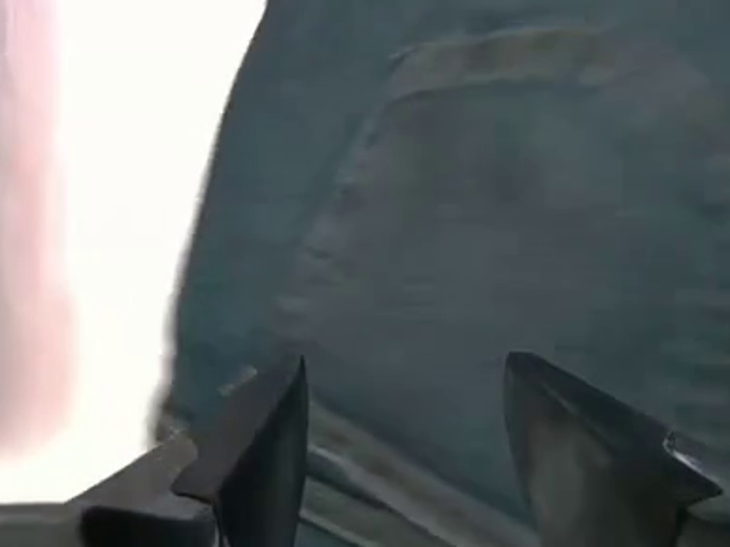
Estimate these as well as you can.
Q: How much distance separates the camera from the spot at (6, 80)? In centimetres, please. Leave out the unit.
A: 29.1
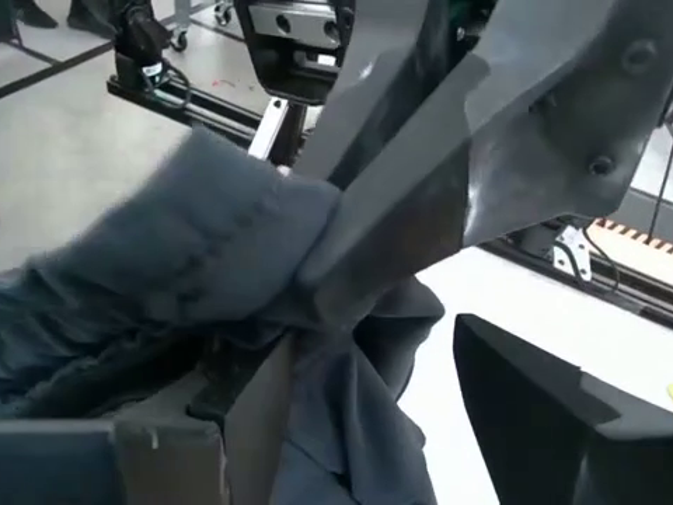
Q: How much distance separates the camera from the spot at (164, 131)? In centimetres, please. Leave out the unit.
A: 206.6
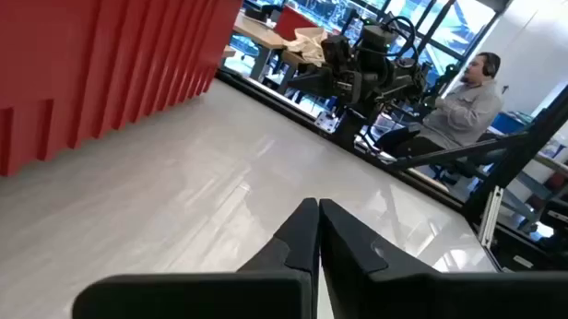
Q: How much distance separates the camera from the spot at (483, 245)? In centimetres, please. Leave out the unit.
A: 62.3
